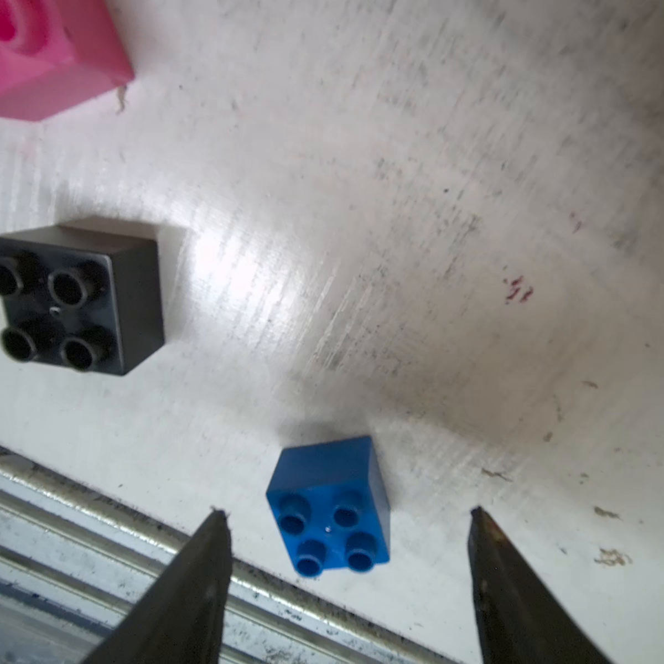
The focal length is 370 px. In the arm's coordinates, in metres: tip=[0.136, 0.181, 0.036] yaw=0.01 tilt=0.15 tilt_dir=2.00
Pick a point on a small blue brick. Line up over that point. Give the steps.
Small blue brick: at (331, 506)
Going straight down, the gripper lands at: (356, 496)
Error right in the picture ≈ -0.007 m
Error up in the picture ≈ -0.003 m
Picture right, in the arm's axes = (cos(yaw), sin(yaw)) = (cos(0.01), sin(0.01)) = (1.000, 0.010)
Picture up, in the arm's axes = (-sin(yaw), cos(yaw)) = (-0.010, 1.000)
Move = error right × picture right + error up × picture up = -0.007 × (1.000, 0.010) + (-0.003) × (-0.010, 1.000) = (-0.007, -0.003) m
Target = tip + move = (0.136, 0.181) + (-0.007, -0.003) = (0.129, 0.178) m
Length of the move = √((-0.007)² + (-0.003)²) = 0.008 m
Lined up to begin with (within 0.02 m)? 0.008 < 0.02, so yes
